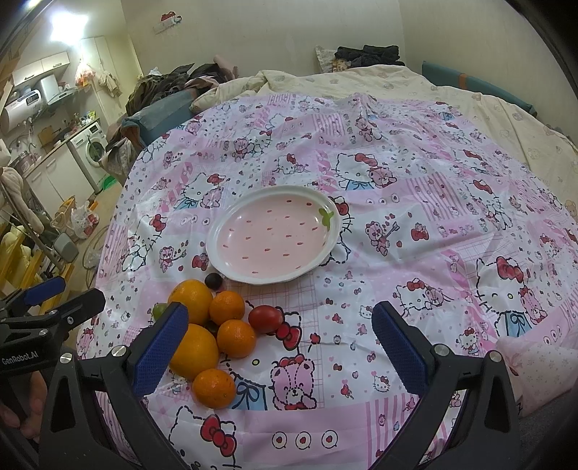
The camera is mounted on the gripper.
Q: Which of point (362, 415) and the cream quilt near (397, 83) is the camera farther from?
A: That would be the cream quilt near (397, 83).
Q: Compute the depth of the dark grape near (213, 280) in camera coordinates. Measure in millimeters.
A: 292 millimeters or so.
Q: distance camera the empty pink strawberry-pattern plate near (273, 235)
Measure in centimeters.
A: Estimated at 34.5 centimeters.
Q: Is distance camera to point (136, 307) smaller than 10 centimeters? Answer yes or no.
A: No.
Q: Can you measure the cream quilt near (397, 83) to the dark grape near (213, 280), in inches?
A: Looks like 48.7 inches.
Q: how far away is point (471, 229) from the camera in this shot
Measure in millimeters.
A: I'd say 244 millimeters.
